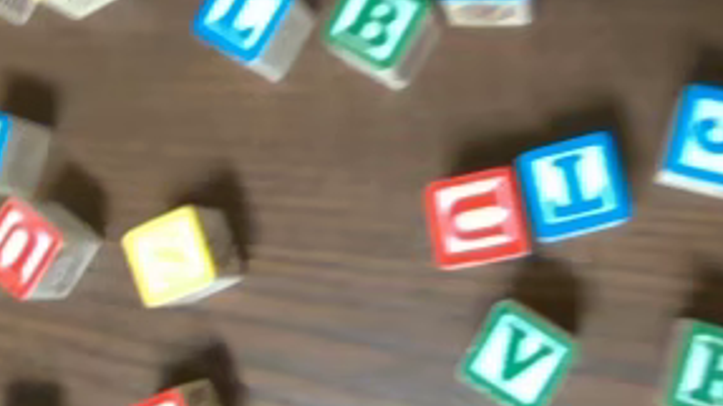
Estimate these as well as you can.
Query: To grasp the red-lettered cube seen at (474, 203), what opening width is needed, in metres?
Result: Around 0.03m, I'd say.
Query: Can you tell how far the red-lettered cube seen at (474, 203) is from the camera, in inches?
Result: About 11in.
